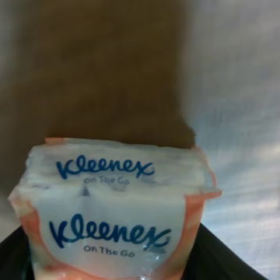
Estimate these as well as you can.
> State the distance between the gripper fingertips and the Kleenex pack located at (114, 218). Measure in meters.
approximately 0.034 meters
